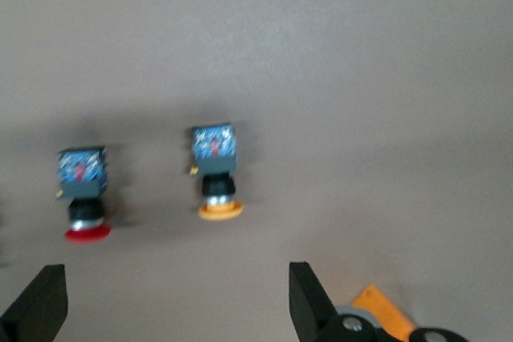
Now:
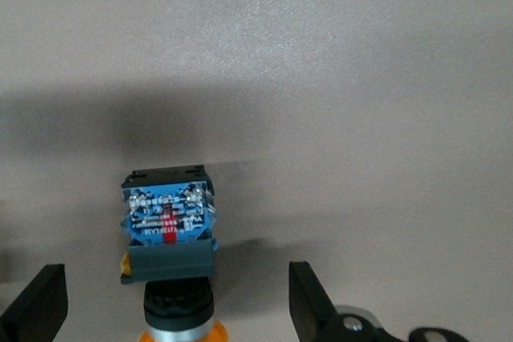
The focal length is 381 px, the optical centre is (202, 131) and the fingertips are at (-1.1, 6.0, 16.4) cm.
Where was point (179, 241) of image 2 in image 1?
[219, 154]
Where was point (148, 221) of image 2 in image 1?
[205, 145]
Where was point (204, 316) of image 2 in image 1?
[231, 190]
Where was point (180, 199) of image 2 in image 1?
[220, 134]
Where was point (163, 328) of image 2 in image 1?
[211, 196]
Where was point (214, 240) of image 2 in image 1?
[236, 158]
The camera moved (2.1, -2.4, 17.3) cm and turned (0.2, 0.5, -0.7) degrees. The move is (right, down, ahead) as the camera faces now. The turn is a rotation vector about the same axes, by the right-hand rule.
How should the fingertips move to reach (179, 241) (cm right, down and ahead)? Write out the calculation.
Same point in image 1: (219, 154)
Lens distortion: small
With the camera's turn undone = (219, 154) rotated by (-0.2, -0.5, 0.7) degrees = (215, 156)
Shift in y = 156 - 241 = -85 px
Pixels from centre = 156 - 131 = 25 px
Depth = (focal length * move down - pixels from centre * move ahead) / shift = (381 * (-2.4) - 25 * 17.3) / (-85) = (-914.4 - 432.5) / (-85) = -1346.9 / (-85) = 15.8 cm
Right of the camera = (x - centre x) * depth / focal length = (179 - 202) * 15.8 / 381 = -1.0 cm
Down from the camera = (y - centre y) * depth / focal length = (241 - 131) * 15.8 / 381 = 4.6 cm
Offset = (right, down, depth) - fingertips = (-1.0, 4.6, 15.8) - (-1.1, 6.0, 16.4) = (0.1, -1.4, -0.6) cm
Between the fingers? maybe
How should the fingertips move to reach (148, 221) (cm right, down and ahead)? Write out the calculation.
Same point in image 1: (205, 145)
Lens distortion: small
With the camera's turn undone = (205, 145) rotated by (-0.2, -0.5, 0.7) degrees = (201, 146)
Shift in y = 146 - 221 = -75 px
Pixels from centre = 146 - 131 = 15 px
Depth = (focal length * move down - pixels from centre * move ahead) / shift = (381 * (-2.4) - 15 * 17.3) / (-75) = (-914.4 - 259.5) / (-75) = -1173.9 / (-75) = 15.7 cm
Right of the camera = (x - centre x) * depth / focal length = (148 - 202) * 15.7 / 381 = -2.2 cm
Down from the camera = (y - centre y) * depth / focal length = (221 - 131) * 15.7 / 381 = 3.7 cm
Offset = (right, down, depth) - fingertips = (-2.2, 3.7, 15.7) - (-1.1, 6.0, 16.4) = (-1.1, -2.3, -0.7) cm
Between the fingers? no
